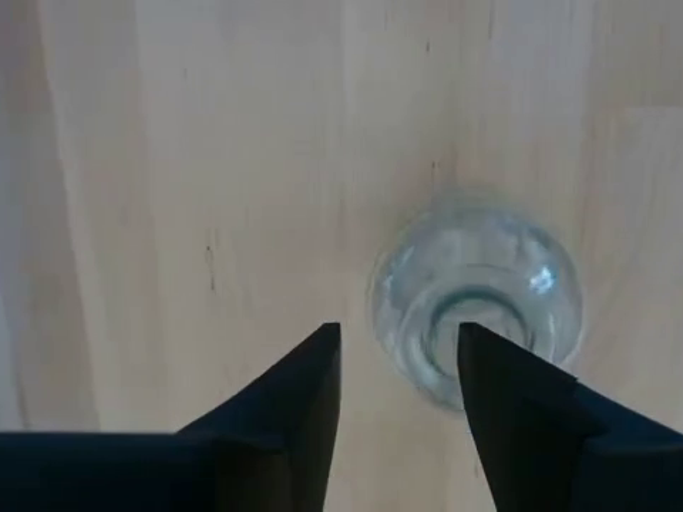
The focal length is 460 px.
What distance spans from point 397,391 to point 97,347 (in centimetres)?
15.5

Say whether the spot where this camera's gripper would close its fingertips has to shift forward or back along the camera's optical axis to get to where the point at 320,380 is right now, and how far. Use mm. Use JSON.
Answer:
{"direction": "back", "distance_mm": 35}

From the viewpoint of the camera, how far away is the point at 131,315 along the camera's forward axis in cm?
23.0

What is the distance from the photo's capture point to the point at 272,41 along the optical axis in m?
0.189

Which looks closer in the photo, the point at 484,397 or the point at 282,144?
the point at 484,397

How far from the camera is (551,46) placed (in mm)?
168

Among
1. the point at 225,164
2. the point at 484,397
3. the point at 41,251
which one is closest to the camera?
the point at 484,397

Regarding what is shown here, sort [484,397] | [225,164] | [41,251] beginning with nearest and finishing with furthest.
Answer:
[484,397], [225,164], [41,251]

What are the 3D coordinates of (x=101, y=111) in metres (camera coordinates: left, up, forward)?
(0.108, 0.065, 0.211)

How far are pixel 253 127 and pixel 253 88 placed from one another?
1.6cm

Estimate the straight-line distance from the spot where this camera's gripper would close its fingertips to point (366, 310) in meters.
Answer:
0.096

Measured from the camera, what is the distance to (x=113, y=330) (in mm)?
235

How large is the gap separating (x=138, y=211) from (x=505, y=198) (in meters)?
0.164

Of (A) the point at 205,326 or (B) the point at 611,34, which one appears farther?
(A) the point at 205,326

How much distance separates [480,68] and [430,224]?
0.063 meters

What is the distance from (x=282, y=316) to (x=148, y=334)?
72mm

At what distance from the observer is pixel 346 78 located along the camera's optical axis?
0.186 metres

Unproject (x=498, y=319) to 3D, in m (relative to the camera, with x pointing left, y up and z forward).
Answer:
(-0.063, -0.026, 0.183)

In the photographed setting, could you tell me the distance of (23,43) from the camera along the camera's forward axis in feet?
0.695

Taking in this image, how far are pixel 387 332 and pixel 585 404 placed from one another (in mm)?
128

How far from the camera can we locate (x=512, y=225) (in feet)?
0.602

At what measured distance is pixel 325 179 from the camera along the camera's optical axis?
7.74 inches

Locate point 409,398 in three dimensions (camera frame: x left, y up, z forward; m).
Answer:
(-0.031, -0.066, 0.209)

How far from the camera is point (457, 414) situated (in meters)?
0.205

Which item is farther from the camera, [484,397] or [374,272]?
[374,272]

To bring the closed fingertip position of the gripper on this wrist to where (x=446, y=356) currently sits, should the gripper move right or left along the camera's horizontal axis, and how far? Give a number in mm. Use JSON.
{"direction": "right", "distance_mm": 28}

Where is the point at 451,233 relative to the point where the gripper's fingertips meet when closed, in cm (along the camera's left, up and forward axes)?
(-3.2, 2.9, 7.9)
